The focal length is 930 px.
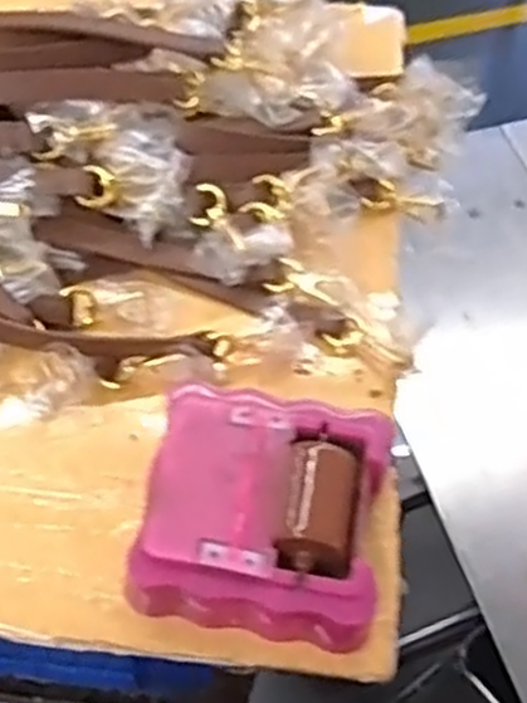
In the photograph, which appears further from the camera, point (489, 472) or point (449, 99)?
point (489, 472)

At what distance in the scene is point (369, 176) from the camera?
0.558 metres

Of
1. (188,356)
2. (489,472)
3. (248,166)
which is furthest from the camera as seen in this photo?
(489,472)

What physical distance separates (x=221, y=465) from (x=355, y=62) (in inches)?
14.22

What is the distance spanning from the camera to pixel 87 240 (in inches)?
20.34

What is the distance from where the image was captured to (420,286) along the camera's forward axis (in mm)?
814

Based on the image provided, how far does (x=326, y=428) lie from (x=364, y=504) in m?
0.040

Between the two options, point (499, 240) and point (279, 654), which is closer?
point (279, 654)

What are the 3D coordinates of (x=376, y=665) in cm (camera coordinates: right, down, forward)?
(5.0, 13.8, 40.6)

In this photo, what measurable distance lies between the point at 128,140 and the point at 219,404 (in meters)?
0.167

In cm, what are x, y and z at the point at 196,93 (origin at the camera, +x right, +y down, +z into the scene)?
(-4.0, -14.6, 55.4)

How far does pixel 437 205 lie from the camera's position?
1.848 ft

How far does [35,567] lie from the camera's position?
41.6cm

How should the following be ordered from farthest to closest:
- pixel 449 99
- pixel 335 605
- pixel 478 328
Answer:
pixel 478 328 > pixel 449 99 > pixel 335 605

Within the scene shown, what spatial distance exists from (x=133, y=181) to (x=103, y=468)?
16.3cm

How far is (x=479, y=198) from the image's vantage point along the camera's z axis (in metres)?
0.881

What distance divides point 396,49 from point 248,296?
0.240 m

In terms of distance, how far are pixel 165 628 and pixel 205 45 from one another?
1.059 ft

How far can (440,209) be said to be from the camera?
1.854 feet

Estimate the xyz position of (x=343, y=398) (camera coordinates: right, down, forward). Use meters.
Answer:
(0.041, 0.025, 0.491)

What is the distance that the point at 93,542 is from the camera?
427mm

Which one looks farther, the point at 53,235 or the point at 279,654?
the point at 53,235

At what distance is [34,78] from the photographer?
1.688 ft
